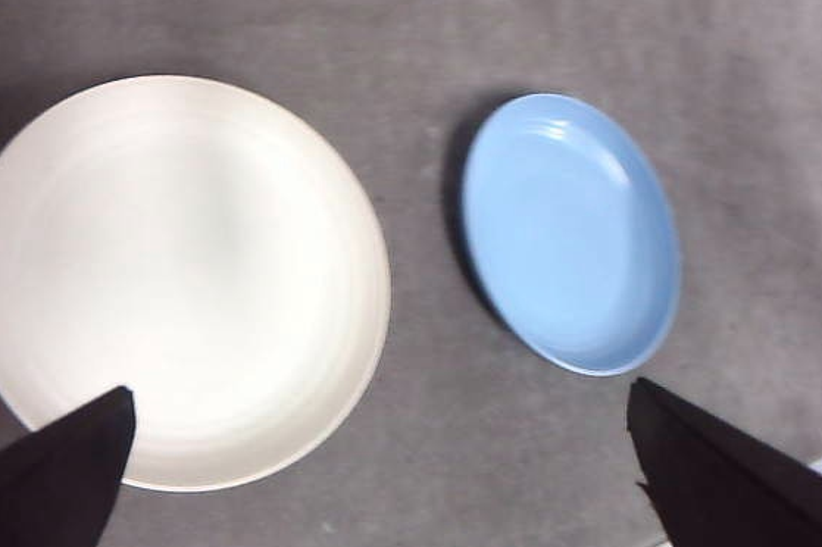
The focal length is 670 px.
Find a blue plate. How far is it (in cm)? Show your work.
Position in the image: (571, 233)
Edges: (531, 96), (611, 374)
Apparent size = √((611 - 531)² + (374 - 96)²) = 289 px
Actual size ≈ 20.0 cm
Depth = focal length × actual size / apparent size = 670 × 20.0 / 289 = 46.4 cm
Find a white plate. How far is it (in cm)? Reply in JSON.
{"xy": [172, 243], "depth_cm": 34.5}
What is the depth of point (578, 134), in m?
0.51
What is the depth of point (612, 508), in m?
0.46
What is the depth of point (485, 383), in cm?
42.6
